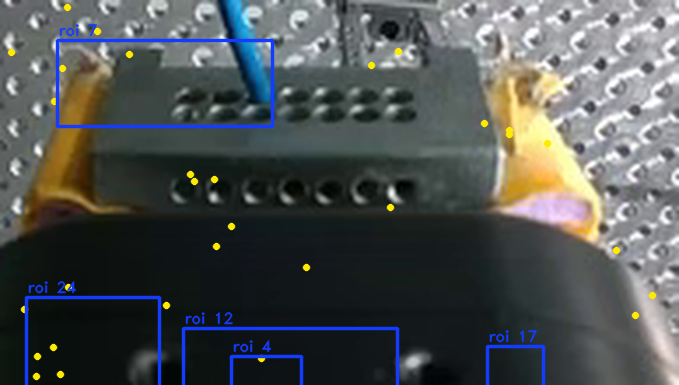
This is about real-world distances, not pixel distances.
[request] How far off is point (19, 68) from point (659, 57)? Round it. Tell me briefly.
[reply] Approximately 11 inches.
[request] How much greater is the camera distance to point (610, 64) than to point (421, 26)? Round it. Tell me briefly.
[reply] 6 inches.
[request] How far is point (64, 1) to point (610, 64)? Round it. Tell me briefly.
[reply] Around 9 inches, point to point.
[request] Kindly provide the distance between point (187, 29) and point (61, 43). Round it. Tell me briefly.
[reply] Somewhere around 2 inches.
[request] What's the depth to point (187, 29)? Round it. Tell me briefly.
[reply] Estimated at 17 inches.
